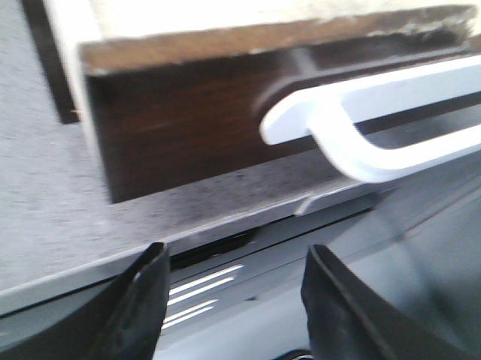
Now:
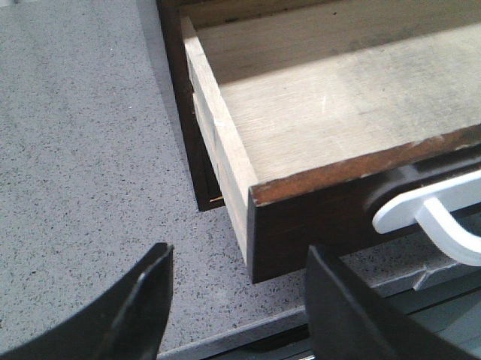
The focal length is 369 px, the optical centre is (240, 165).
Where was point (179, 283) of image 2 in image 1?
[31, 208]
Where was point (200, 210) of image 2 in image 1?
[61, 122]
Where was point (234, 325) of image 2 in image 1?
[102, 255]
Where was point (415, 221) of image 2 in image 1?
[310, 132]
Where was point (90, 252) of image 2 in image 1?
out of view
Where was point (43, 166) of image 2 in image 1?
out of view
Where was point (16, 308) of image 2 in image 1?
out of view
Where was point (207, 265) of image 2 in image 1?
[71, 188]
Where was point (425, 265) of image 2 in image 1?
[307, 192]
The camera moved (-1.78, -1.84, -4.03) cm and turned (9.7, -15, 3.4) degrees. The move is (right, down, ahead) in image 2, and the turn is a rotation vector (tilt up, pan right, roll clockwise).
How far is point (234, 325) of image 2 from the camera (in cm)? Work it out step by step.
Same point in image 1: (102, 255)
Lens distortion: small
With the camera's turn undone = (102, 255) rotated by (-9.7, 15, -3.4) degrees = (207, 323)
Shift in x = 207 - 234 = -27 px
Pixels from centre = 207 - 240 = -33 px
Depth = (focal length * move right - pixels from centre * move ahead) / shift = (369 * (-1.78) - (-33) * (-4.03)) / (-27) = (-656.82 - 132.99) / (-27) = -789.81 / (-27) = 29.3 cm
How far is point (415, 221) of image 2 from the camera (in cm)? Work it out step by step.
Same point in image 1: (310, 132)
Lens distortion: small
With the camera's turn undone = (310, 132) rotated by (-9.7, 15, -3.4) degrees = (417, 187)
Shift in y = 187 - 221 = -34 px
Pixels from centre = 187 - 165 = 22 px
Depth = (focal length * move down - pixels from centre * move ahead) / shift = (369 * (-1.84) - 22 * (-4.03)) / (-34) = (-678.96 - (-88.66)) / (-34) = -590.3 / (-34) = 17.4 cm
